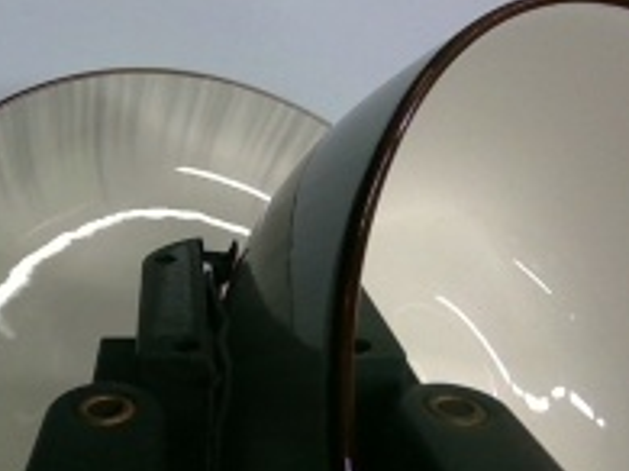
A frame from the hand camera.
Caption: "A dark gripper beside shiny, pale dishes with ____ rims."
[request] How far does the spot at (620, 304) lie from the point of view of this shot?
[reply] 0.186 m
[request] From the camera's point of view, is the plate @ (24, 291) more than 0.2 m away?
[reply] No
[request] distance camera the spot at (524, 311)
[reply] 0.188 m
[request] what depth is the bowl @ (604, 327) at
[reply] 0.187 m
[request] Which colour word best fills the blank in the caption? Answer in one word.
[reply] Brown
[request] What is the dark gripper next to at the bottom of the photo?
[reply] The dark gripper is next to a glossy round dish with a pale inside.
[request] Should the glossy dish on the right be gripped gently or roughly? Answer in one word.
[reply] Gently
